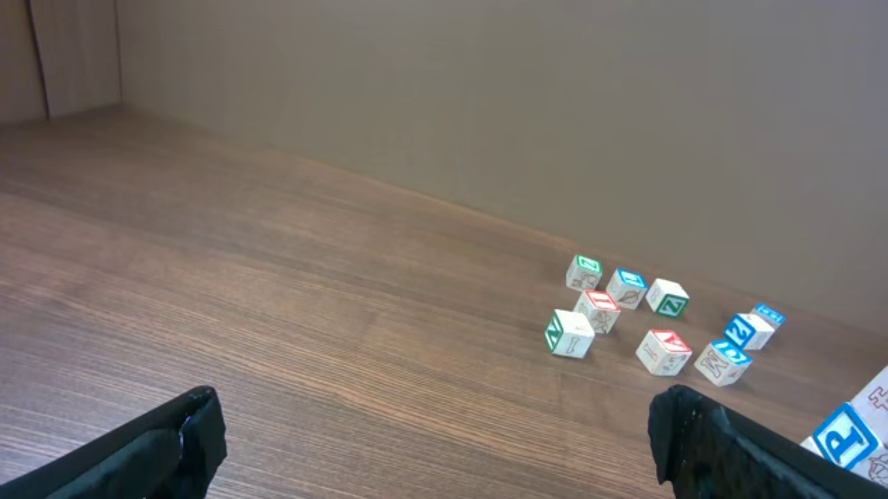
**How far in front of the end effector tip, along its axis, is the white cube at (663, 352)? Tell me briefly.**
The white cube at (663, 352): 10.0 in.

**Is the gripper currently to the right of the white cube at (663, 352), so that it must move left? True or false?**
False.

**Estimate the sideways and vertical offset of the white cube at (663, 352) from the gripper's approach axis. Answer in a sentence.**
It's 7.8 in right and 7.5 in down in the gripper's frame.

